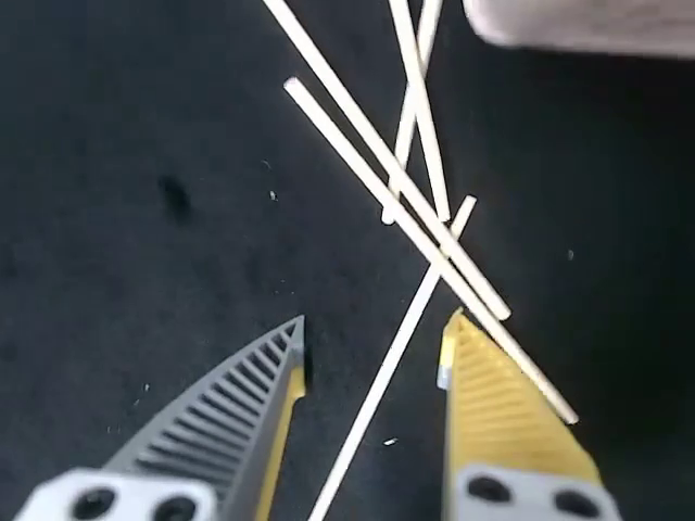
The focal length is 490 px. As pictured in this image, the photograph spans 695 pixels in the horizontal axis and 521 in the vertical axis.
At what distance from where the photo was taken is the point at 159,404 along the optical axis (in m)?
0.246

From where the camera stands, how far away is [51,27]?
0.656 feet

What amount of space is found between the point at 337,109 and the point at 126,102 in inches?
3.45

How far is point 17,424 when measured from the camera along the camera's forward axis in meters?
0.256

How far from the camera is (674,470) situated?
9.51 inches

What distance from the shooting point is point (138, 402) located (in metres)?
0.247

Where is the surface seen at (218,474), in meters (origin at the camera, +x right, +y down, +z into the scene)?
(-0.019, 0.036, 0.081)

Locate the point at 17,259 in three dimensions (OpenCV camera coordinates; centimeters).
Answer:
(-14.6, 0.3, 22.9)

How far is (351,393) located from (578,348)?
106mm

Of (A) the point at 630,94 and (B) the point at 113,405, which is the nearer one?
(A) the point at 630,94

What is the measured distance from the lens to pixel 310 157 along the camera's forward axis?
20.7 cm

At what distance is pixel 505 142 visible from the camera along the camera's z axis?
7.93 inches

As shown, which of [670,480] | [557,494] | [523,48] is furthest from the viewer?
[670,480]

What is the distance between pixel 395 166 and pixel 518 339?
97mm

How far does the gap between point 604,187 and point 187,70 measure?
177mm

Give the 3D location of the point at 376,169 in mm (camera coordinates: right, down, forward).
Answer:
(17, -36, 207)

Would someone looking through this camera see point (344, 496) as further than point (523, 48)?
Yes

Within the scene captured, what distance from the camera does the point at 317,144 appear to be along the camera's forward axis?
0.206m

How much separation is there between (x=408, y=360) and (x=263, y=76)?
14.1 cm

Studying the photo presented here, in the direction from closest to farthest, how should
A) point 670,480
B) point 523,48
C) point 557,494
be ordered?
1. point 557,494
2. point 523,48
3. point 670,480

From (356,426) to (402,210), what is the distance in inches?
4.32

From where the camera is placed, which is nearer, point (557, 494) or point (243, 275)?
point (557, 494)

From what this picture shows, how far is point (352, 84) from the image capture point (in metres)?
0.199
